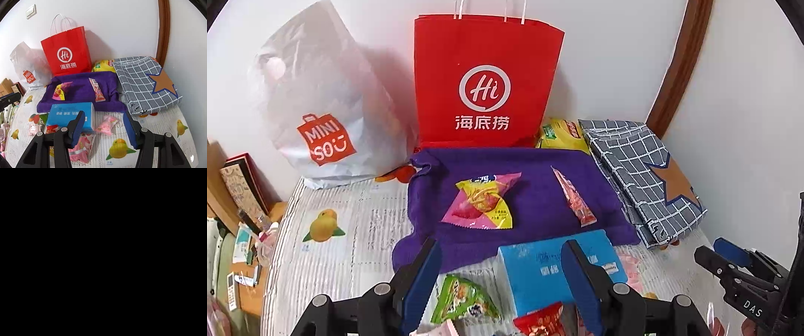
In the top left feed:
the spot at (154, 75) ↔ the blue box at (68, 114) distance (cm): 41.1
measured depth of the blue box at (68, 114) (cm): 23.0
the spot at (100, 142) depth (from camera) (cm): 21.3
line length the spot at (53, 32) to the spot at (84, 79) (cm): 34.8
depth reading for the spot at (153, 100) (cm): 28.0
depth to the spot at (53, 32) (cm): 37.9
3D distance between the spot at (56, 125) and the spot at (100, 142) (cm): 14.1
the spot at (56, 125) distance from viewpoint (cm): 20.6
